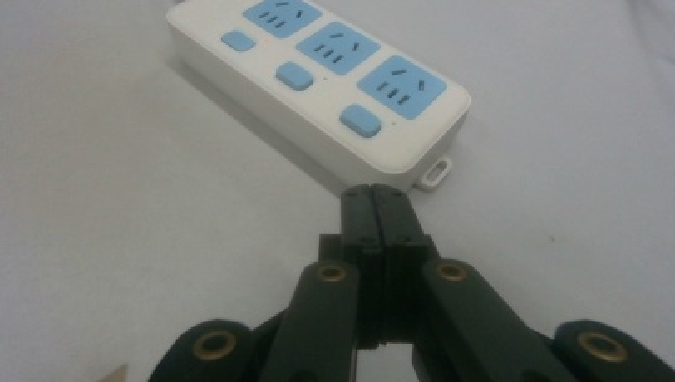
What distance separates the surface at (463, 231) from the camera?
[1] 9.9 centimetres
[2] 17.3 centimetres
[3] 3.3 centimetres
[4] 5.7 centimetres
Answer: 2
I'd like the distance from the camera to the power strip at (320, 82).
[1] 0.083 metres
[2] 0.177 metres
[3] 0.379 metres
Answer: 2
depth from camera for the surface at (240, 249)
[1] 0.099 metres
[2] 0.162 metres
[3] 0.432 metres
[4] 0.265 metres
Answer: 2
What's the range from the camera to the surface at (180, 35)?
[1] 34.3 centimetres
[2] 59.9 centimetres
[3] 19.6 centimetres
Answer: 3
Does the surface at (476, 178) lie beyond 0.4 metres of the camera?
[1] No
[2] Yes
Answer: 1
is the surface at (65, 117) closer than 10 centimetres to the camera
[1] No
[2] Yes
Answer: 1
